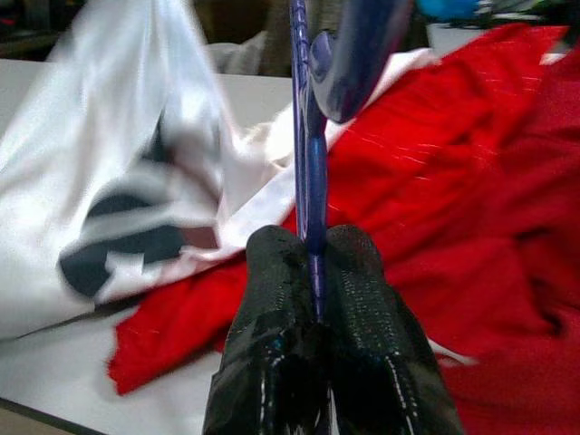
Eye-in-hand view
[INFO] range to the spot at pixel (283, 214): 26.0 centimetres
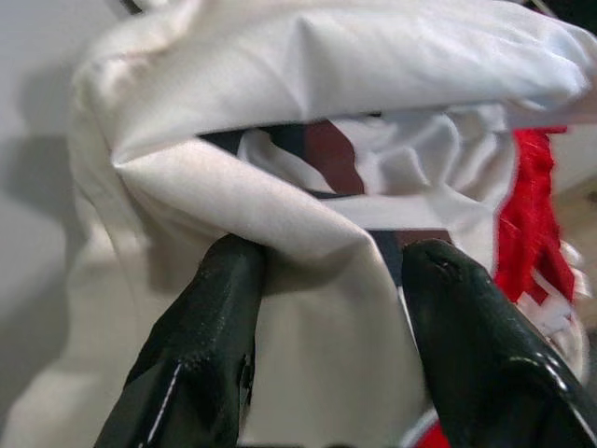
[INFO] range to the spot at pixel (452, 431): 6.9 centimetres
